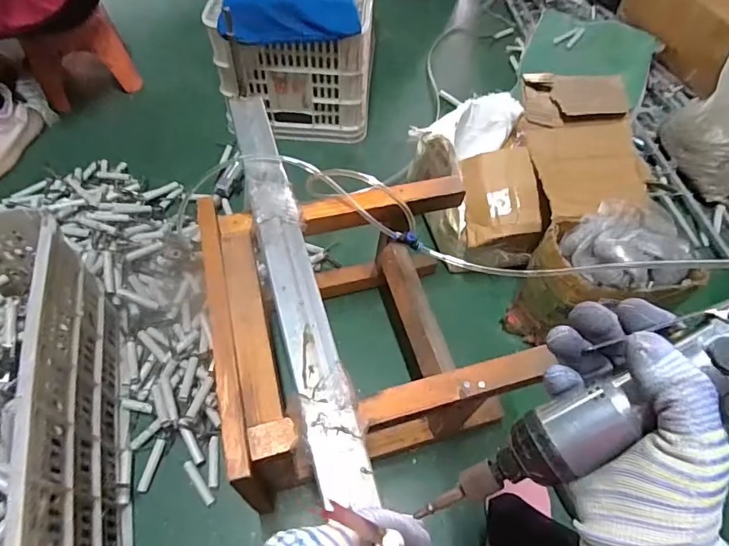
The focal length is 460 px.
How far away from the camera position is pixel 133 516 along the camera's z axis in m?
0.704

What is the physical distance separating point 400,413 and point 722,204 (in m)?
0.980

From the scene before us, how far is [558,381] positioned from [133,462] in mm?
712

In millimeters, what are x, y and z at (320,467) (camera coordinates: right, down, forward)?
(-44, 196, 467)

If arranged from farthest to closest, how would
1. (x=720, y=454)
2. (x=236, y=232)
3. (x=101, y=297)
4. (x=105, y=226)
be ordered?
(x=105, y=226), (x=101, y=297), (x=236, y=232), (x=720, y=454)

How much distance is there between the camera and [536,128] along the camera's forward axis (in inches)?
34.51

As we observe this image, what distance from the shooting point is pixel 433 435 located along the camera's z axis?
732 mm

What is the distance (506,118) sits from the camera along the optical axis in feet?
3.200

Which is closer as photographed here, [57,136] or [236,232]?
[236,232]

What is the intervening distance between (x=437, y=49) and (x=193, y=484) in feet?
4.428

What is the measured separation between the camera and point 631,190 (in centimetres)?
82.5

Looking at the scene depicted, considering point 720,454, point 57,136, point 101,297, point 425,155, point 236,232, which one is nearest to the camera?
point 720,454

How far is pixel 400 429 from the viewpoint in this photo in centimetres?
74.0

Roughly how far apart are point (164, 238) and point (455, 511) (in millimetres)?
729

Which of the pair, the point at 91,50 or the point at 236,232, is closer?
the point at 236,232

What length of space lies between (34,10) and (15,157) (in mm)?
350

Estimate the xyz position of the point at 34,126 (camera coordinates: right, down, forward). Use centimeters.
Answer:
(-83.9, -37.3, 117.9)

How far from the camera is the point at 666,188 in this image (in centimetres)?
108.1

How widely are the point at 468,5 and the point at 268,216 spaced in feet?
4.461

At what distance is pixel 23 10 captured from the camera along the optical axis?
1001 mm

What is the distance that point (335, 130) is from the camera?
3.804ft

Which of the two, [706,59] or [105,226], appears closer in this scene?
[105,226]

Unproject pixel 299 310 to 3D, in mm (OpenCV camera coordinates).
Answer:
(-79, 46, 563)
